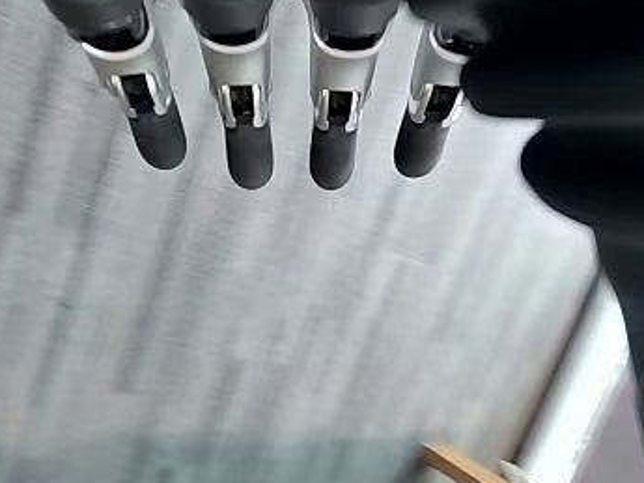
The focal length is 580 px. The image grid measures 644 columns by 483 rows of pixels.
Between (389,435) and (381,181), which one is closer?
(381,181)

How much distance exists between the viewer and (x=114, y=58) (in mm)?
110

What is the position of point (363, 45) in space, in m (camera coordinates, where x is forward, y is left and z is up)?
(0.109, -0.007, 0.035)

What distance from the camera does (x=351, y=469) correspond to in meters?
1.116

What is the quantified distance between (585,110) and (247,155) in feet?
0.354

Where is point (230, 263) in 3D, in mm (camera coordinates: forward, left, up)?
(735, 116, -29)

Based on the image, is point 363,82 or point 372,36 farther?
point 363,82

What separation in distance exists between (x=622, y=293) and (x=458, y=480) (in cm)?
134.7

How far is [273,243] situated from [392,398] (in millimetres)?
514

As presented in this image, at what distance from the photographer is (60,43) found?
0.500 metres

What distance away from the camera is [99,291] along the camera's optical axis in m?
0.609

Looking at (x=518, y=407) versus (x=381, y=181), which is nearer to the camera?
(x=381, y=181)

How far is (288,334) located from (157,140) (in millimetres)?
730

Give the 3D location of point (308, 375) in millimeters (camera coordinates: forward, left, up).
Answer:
(922, 20, -217)

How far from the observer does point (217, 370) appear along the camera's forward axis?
0.776 meters

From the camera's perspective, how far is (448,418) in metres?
1.374

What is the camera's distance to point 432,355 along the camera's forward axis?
3.933 ft

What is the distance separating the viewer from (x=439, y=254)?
1090mm

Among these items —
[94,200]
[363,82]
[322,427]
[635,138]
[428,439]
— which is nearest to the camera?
[635,138]

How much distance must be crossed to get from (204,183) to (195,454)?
0.391 m

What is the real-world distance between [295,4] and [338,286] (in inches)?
16.16

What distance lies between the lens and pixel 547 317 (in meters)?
1.621

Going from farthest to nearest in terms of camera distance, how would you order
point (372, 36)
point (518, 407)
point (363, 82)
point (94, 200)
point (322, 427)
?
point (518, 407) > point (322, 427) > point (94, 200) > point (363, 82) > point (372, 36)
